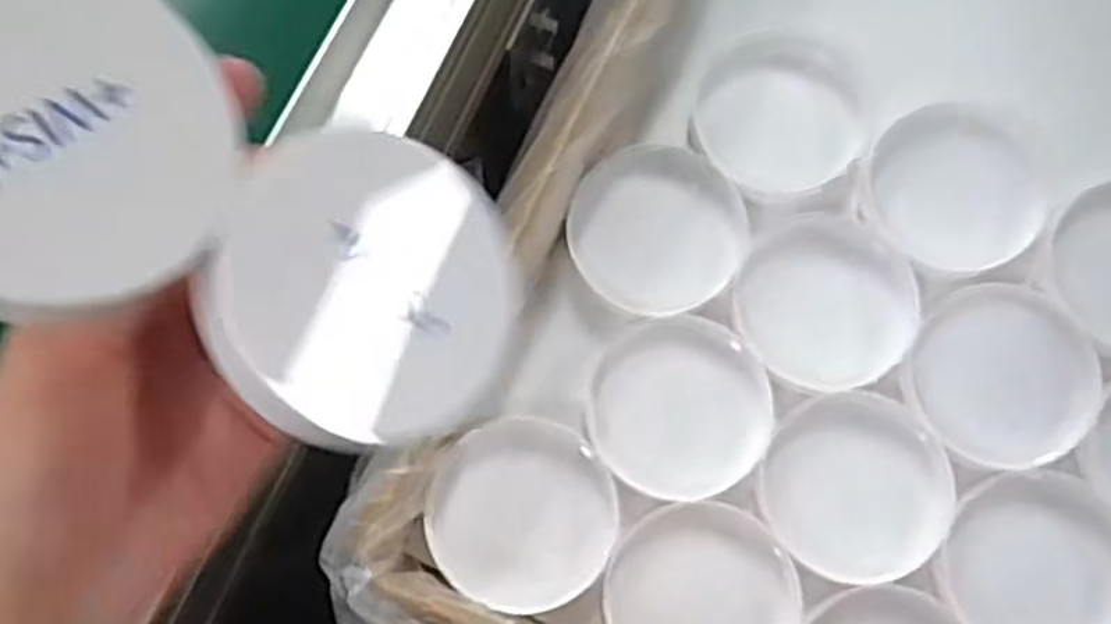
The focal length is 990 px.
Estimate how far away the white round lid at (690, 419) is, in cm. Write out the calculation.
Endpoints: (585, 412), (773, 412)
Actual size ≈ 8.0 cm
Apparent size = 773 - 585 = 188 px
Distance from the camera = focal length · actual size / apparent size = 990 · 8.0 / 188 = 42.1 cm
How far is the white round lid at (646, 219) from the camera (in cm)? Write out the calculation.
Endpoints: (565, 230), (749, 230)
Actual size ≈ 8.1 cm
Apparent size = 749 - 565 = 184 px
Distance from the camera = focal length · actual size / apparent size = 990 · 8.1 / 184 = 43.6 cm
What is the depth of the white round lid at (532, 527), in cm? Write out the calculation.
Endpoints: (519, 415), (519, 615)
Actual size ≈ 8.2 cm
Apparent size = 615 - 415 = 200 px
Distance from the camera = focal length · actual size / apparent size = 990 · 8.2 / 200 = 40.6 cm
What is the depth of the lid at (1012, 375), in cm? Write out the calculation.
Endpoints: (898, 378), (1101, 378)
Actual size ≈ 8.6 cm
Apparent size = 1101 - 898 = 203 px
Distance from the camera = focal length · actual size / apparent size = 990 · 8.6 / 203 = 41.9 cm
